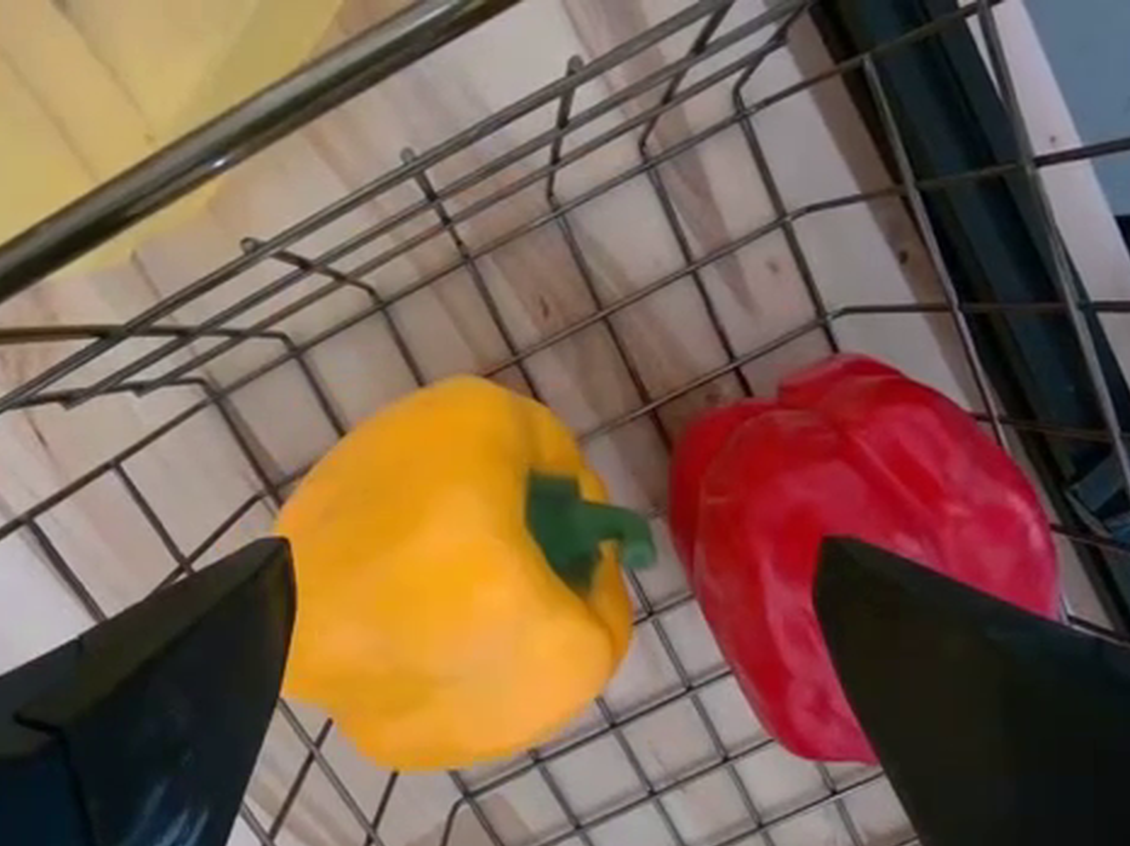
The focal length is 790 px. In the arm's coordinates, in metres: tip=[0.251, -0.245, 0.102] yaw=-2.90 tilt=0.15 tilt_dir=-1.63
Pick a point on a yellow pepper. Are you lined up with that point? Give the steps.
Yellow pepper: at (452, 570)
Where the gripper would land: (534, 504)
Gap right in the picture ≈ -0.016 m
Gap up in the picture ≈ -0.010 m
Picture right, in the arm's axes = (cos(yaw), sin(yaw)) = (cos(-2.90), sin(-2.90)) = (-0.971, -0.239)
Picture up, in the arm's axes = (-sin(yaw), cos(yaw)) = (0.239, -0.971)
Move = gap right × picture right + gap up × picture up = -0.016 × (-0.971, -0.239) + (-0.010) × (0.239, -0.971) = (0.013, 0.014) m
New position = tip + move = (0.251, -0.245) + (0.013, 0.014) = (0.264, -0.231) m
Length of the move = √(0.013² + 0.014²) = 0.019 m
Lined up (within 0.02 m)? 0.019 < 0.02, so yes
